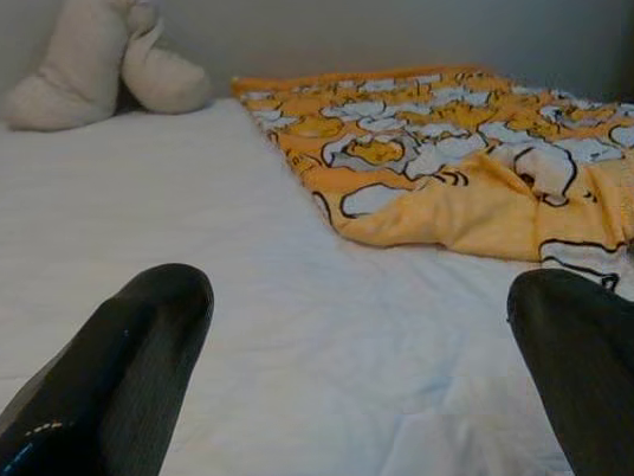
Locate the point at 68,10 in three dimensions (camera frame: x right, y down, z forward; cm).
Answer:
(-54.3, -49.7, 105.4)

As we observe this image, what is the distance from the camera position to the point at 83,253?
1.864 feet

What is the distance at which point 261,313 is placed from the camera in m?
0.456

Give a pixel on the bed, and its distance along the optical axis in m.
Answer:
[117,232], 0.617 m

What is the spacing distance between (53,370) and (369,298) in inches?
16.46

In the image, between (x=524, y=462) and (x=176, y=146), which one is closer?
(x=524, y=462)

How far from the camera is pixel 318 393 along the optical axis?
368mm

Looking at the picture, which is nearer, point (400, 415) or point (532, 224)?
point (400, 415)

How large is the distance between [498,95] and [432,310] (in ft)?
2.867

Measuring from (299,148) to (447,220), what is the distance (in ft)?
1.248

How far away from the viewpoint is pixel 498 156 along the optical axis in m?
0.641

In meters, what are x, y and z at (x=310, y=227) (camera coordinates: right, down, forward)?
(-0.008, -0.012, 0.604)

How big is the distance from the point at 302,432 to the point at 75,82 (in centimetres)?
101.1

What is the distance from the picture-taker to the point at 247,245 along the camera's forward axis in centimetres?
57.3

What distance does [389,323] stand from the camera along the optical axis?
0.437 m

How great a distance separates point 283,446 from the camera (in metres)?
0.330

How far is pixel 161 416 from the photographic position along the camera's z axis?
0.258ft

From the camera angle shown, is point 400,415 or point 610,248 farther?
point 610,248
